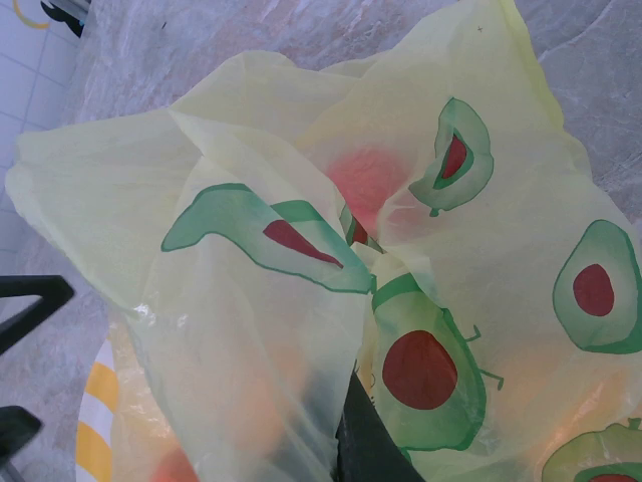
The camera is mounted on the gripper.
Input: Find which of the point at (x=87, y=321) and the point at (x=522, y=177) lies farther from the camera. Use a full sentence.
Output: Of the point at (x=87, y=321) and the point at (x=522, y=177), the one sitting further away is the point at (x=87, y=321).
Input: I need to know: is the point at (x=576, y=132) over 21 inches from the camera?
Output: no
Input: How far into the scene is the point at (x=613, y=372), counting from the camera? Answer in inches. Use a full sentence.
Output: In this image, the depth of the point at (x=613, y=372) is roughly 7.0 inches.
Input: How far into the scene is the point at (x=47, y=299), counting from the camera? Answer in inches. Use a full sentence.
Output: The camera sees the point at (x=47, y=299) at a depth of 8.2 inches.
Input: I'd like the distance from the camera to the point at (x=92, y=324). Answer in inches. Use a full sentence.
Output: The point at (x=92, y=324) has a depth from the camera of 18.1 inches.
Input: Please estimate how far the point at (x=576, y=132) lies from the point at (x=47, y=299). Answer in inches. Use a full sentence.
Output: The vector from the point at (x=576, y=132) to the point at (x=47, y=299) has a length of 12.1 inches.
